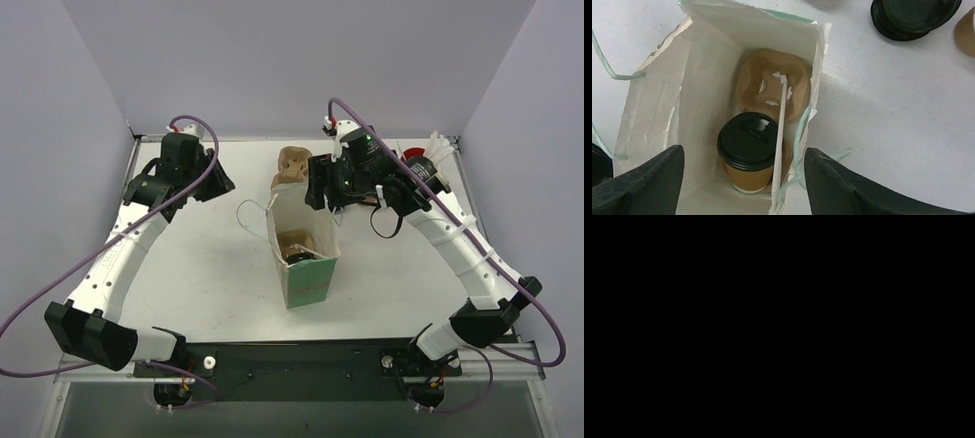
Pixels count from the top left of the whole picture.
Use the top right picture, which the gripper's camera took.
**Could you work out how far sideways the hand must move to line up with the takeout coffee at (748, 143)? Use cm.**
right: 0.3 cm

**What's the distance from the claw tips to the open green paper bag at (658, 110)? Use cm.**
14.0 cm

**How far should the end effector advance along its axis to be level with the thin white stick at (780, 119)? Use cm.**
16.5 cm

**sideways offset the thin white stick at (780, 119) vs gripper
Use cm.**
right: 4.6 cm

